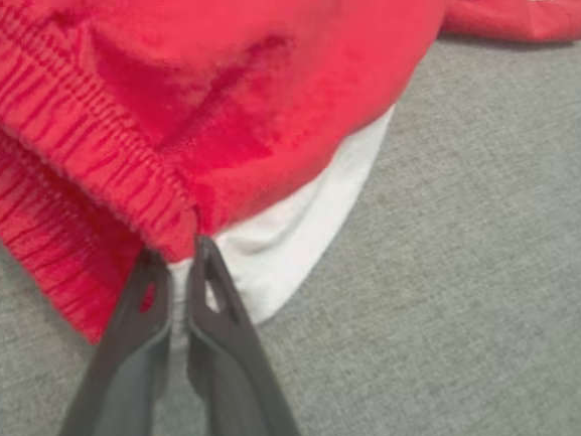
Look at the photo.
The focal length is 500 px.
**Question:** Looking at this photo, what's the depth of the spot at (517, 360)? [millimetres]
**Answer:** 149 mm

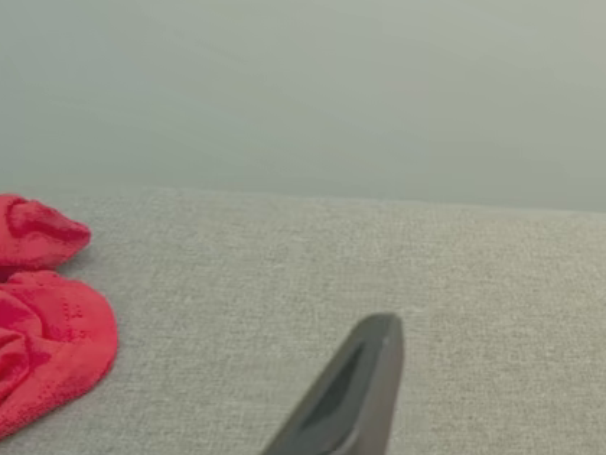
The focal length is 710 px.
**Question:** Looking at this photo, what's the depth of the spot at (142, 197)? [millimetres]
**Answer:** 429 mm

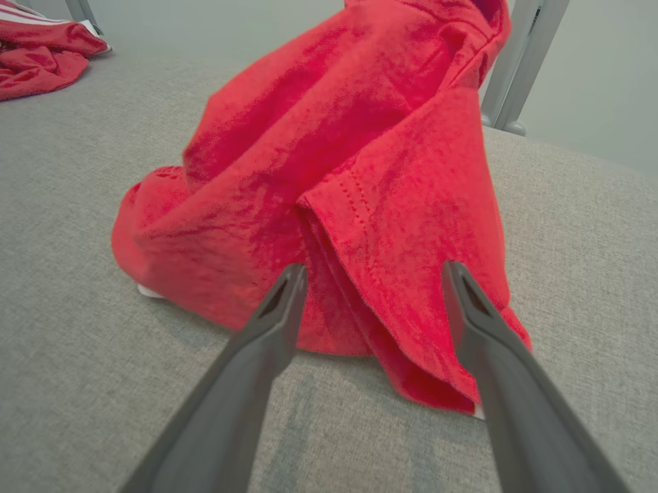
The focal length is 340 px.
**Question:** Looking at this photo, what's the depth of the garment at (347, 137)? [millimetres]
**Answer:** 127 mm

